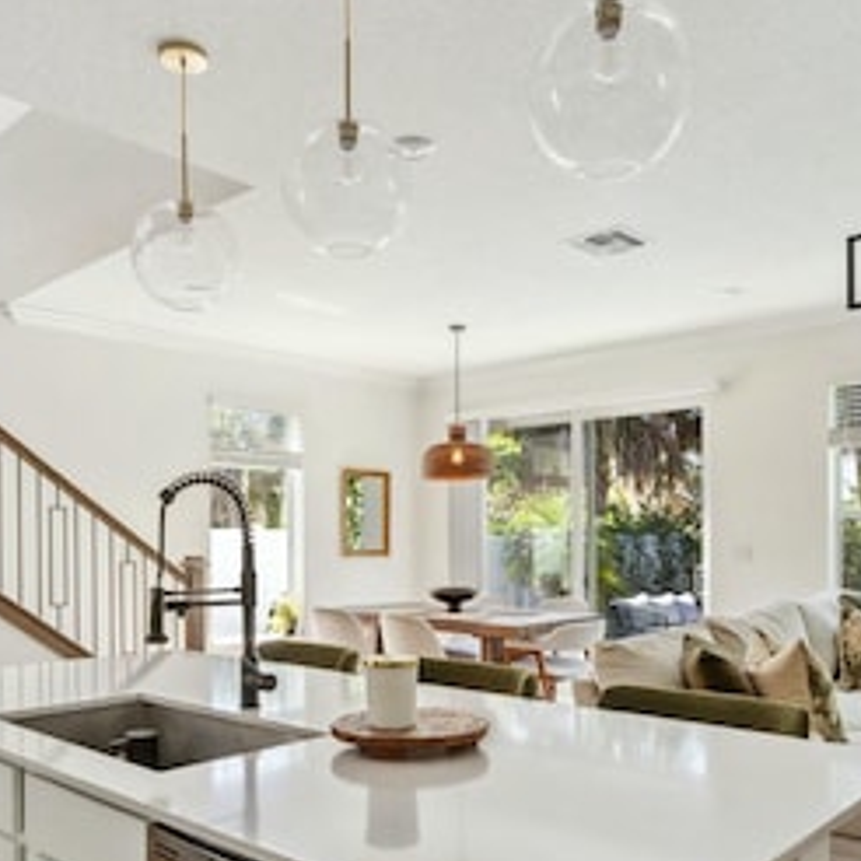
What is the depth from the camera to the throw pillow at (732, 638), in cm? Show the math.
Opposite edges: (703, 619), (771, 657)
Real span parallel to the image plane ≈ 32.2 cm
Span in the image = √((771 - 703)² + (657 - 619)²) = 78 px
Focal length ≈ 920 px
Depth = focal length · real span / span in the image = 920 · 32.2 / 78 = 379.8 cm
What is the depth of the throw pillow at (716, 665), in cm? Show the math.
Opposite edges: (681, 677), (753, 677)
Real span parallel to the image plane ≈ 24.9 cm
Span in the image = 753 - 681 = 72 px
Depth = focal length · real span / span in the image = 920 · 24.9 / 72 = 318.2 cm
